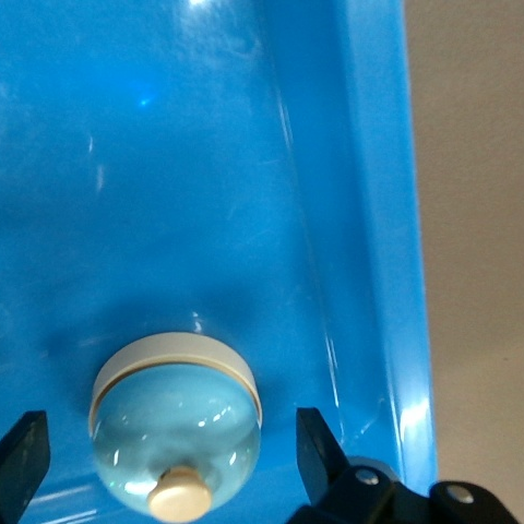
With respect to the gripper tips, the lateral displacement of the light-blue bell seen at [176, 431] is 0.3 centimeters right.
